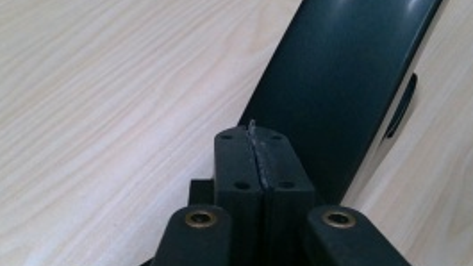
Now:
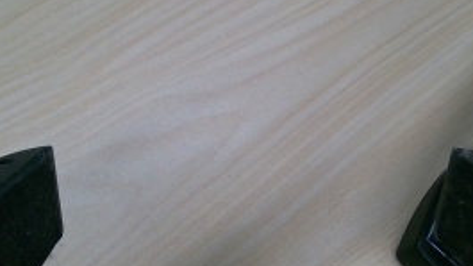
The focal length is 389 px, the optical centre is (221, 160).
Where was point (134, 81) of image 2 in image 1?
out of view
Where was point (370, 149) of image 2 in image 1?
[142, 249]
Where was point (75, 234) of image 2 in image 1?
out of view
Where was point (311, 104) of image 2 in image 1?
[91, 222]
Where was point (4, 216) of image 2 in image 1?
on the gripper
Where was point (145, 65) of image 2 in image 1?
out of view
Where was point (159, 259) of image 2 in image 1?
out of view
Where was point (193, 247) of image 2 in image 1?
out of view
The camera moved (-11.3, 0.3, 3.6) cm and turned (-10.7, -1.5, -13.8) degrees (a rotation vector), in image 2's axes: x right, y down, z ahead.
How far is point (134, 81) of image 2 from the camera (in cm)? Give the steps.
Match in image 1: out of view, so can't triangulate
Depth ≈ 18.2 cm
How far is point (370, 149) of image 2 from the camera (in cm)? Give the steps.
Match in image 1: (142, 249)
Lens distortion: small
Without the rotation = (142, 249) rotated by (10.7, 1.5, 13.8) degrees = (144, 156)
Parallax in x = 144 - 370 = -226 px
Pixels from centre = 144 - 221 = -77 px
Depth = (focal length · move right - pixels from centre · move ahead) / parallax = (389 · (-11.3) - (-77) · 3.6) / (-226) = (-4395.7 - (-277.2)) / (-226) = -4118.5 / (-226) = 18.2 cm
